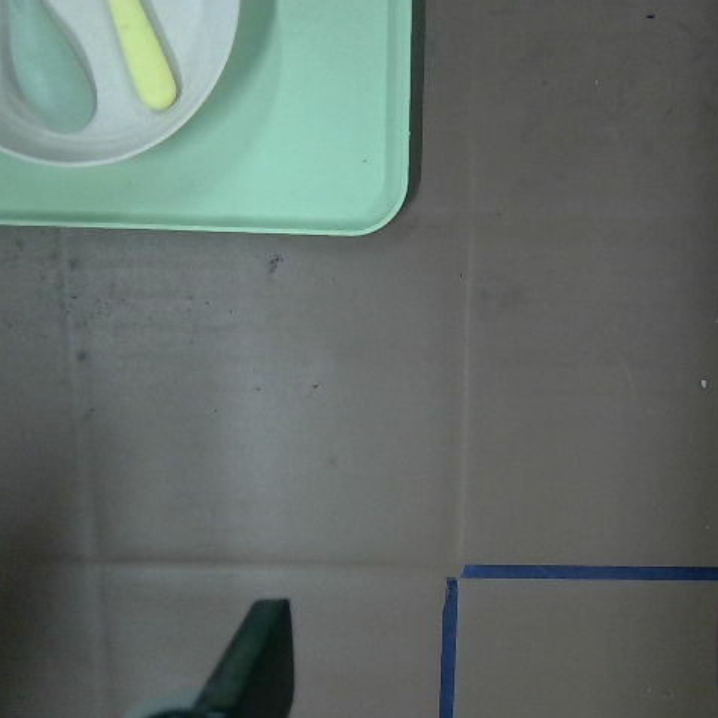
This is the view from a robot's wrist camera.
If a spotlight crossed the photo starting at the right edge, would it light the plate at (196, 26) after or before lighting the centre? after
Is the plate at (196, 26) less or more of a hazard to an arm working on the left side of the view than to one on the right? more
